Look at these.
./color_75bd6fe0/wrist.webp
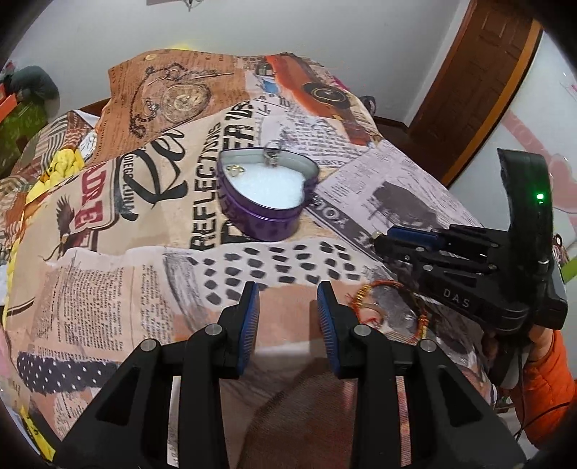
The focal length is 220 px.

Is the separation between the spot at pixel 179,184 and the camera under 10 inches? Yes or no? Yes
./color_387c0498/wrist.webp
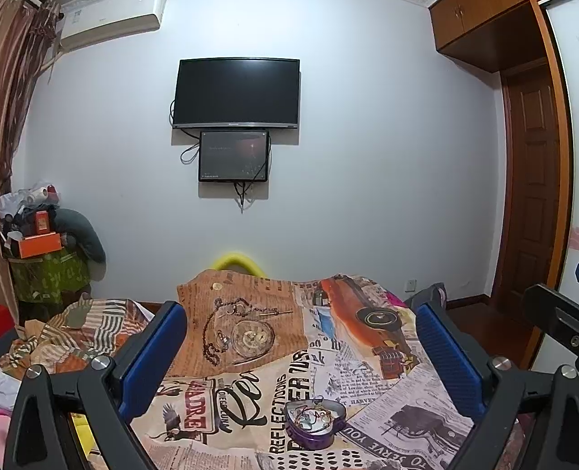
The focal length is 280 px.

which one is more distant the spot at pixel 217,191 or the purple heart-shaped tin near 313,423 The spot at pixel 217,191
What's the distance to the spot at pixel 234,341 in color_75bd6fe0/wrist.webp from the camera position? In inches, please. 3.0 inches
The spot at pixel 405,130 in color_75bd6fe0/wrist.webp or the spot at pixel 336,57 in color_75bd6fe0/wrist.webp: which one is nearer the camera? The spot at pixel 336,57 in color_75bd6fe0/wrist.webp
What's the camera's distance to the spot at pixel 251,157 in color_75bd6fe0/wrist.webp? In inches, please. 8.7 inches
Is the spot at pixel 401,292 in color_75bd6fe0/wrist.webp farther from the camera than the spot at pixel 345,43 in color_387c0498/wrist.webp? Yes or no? No
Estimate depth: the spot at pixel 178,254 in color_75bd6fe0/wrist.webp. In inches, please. 6.4 inches
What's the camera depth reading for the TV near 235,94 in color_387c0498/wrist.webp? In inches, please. 56.4 inches
